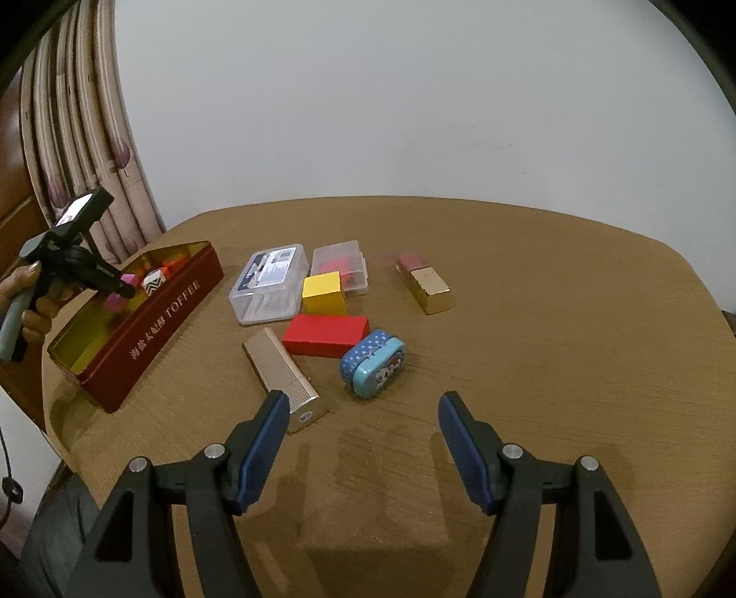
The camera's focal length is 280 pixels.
Operator: What is the distance between the camera and point (x=198, y=411) in centimetres?
Robot: It's 18.0 centimeters away.
Operator: Looking at this photo, is point (x=358, y=185) or point (x=470, y=409) farther from where the picture was taken?
Robot: Point (x=358, y=185) lies farther out.
Operator: Need to know the nearer one: point (x=328, y=477) or point (x=264, y=366).
Robot: Point (x=328, y=477) is nearer the lens.
Operator: Which object has the greater depth, point (x=296, y=352) or point (x=422, y=418)?
Robot: Point (x=296, y=352) is the farther one.
Operator: how far apart point (x=470, y=409) and point (x=198, y=411)
Give it in centimetres.
Robot: I get 19.8 centimeters.
Operator: Between point (x=264, y=366) and point (x=296, y=352), what's the distance in centimetres?
Robot: I get 3.6 centimeters.
